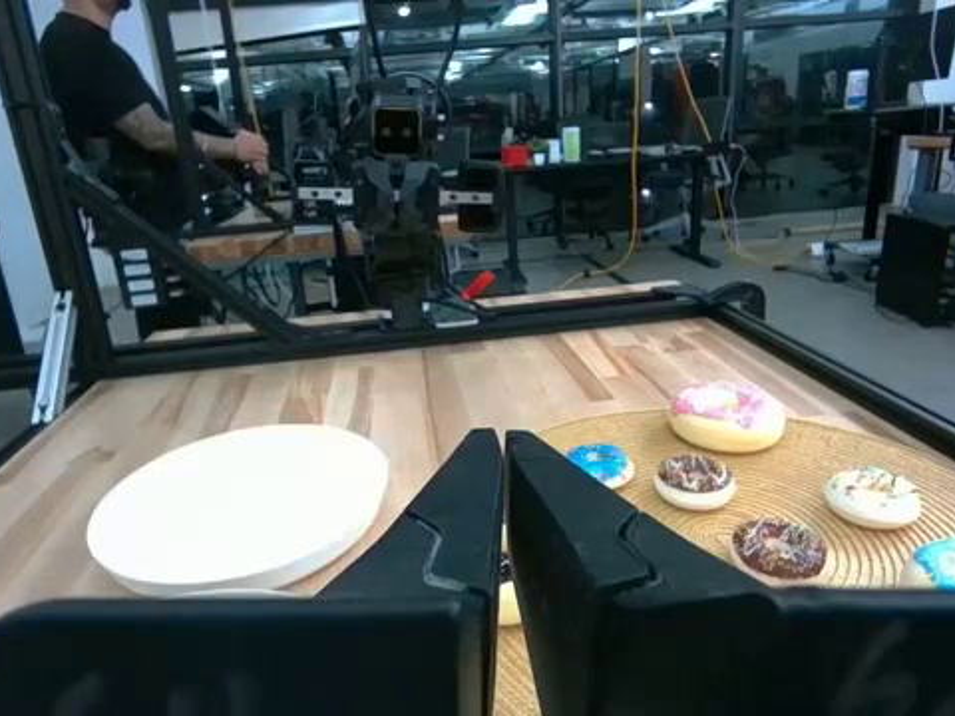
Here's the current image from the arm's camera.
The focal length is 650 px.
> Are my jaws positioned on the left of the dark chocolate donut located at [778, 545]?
Yes.
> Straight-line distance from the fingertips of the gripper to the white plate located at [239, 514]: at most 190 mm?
No.
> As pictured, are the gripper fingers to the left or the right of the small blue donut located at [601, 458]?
left
